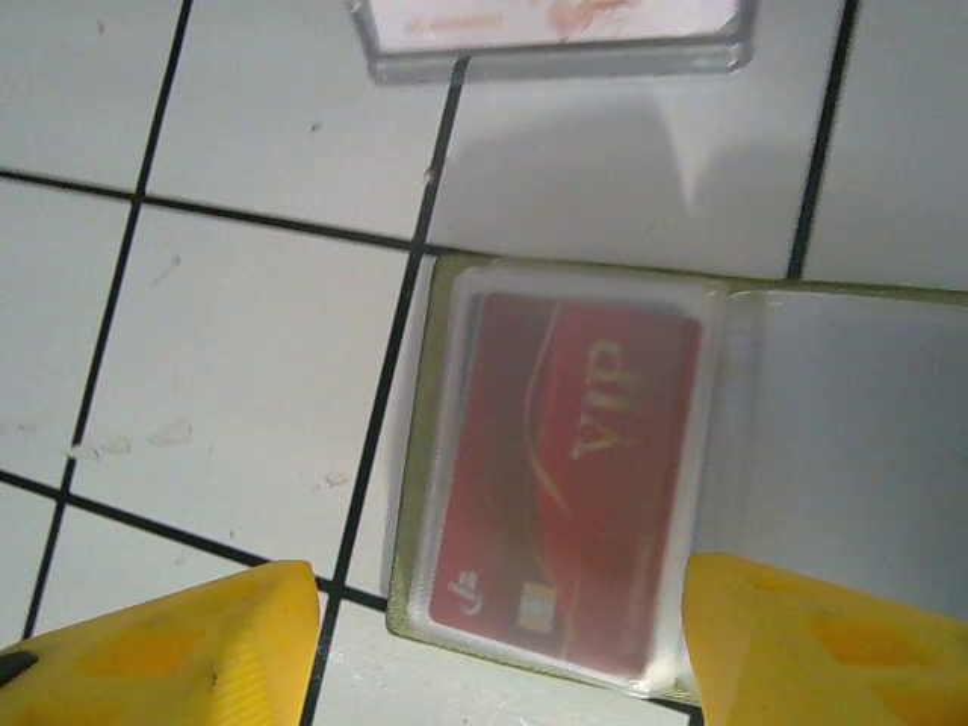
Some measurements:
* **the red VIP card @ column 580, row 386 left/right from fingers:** 2.2 cm to the right
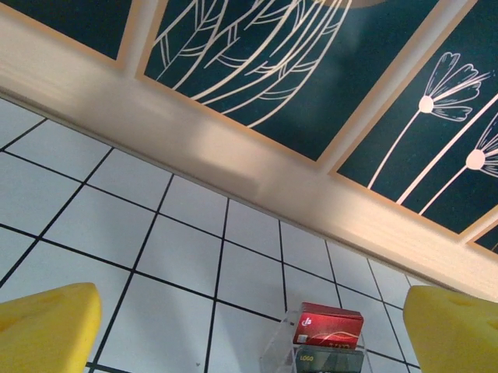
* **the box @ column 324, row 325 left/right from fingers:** 7.7 cm to the right
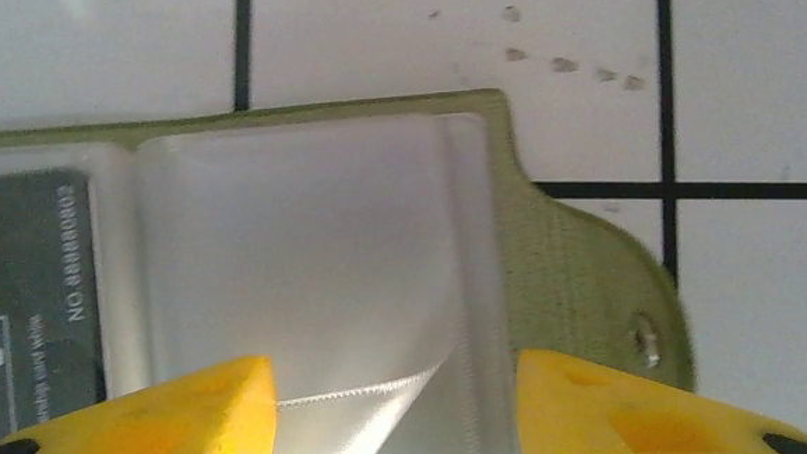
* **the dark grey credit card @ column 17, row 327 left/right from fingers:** 7.7 cm to the left
